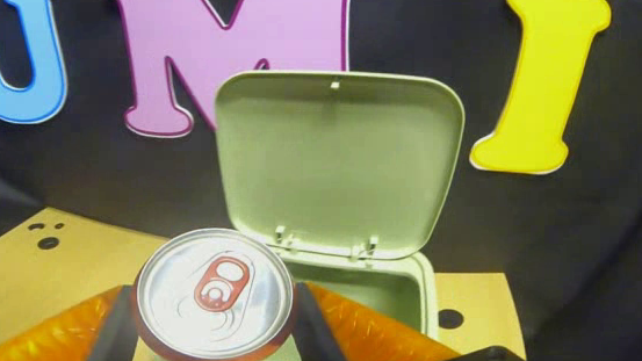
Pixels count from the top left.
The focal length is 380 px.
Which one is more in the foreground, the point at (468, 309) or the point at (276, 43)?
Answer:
The point at (276, 43).
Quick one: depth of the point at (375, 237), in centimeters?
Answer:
Roughly 33.4 cm from the viewpoint.
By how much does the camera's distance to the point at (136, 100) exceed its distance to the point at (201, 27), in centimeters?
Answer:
The point at (136, 100) is 7.4 cm farther back.
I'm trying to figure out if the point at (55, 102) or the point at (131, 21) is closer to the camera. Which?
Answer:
The point at (131, 21) is nearer the lens.
